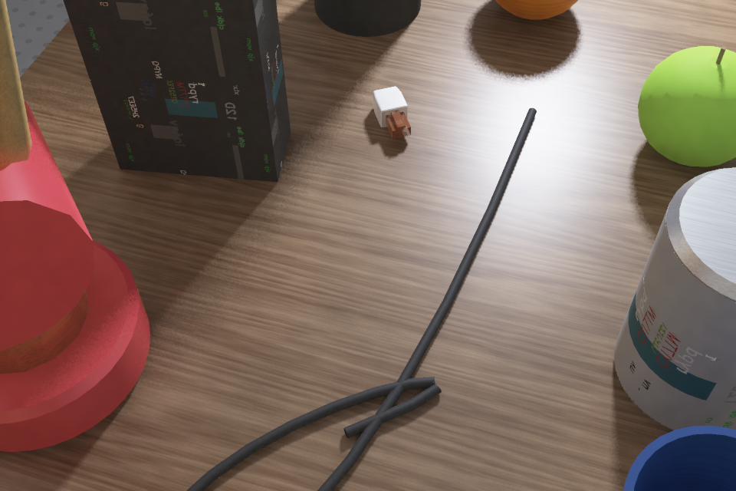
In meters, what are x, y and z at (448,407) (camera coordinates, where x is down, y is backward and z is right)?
(0.078, -0.417, 0.039)

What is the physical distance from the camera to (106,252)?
436 mm

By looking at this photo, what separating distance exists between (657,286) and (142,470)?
0.243 meters

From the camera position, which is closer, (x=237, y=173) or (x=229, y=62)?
(x=229, y=62)

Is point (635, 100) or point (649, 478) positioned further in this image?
point (635, 100)

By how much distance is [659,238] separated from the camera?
1.177 feet

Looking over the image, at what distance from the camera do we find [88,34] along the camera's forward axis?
44.1 cm

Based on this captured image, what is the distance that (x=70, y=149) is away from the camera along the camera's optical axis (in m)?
0.531

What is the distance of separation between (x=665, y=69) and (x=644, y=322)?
17.7 centimetres

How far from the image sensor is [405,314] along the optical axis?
452 millimetres

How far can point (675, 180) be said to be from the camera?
0.508m

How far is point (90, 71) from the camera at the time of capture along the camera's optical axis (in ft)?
1.512

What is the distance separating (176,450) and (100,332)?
0.066m

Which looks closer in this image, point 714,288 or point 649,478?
point 649,478

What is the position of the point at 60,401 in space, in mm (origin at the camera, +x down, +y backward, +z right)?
(69, -385, -136)

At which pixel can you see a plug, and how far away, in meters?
(392,111), 0.530 meters

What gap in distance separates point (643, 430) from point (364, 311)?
148mm

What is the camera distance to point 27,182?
0.318m
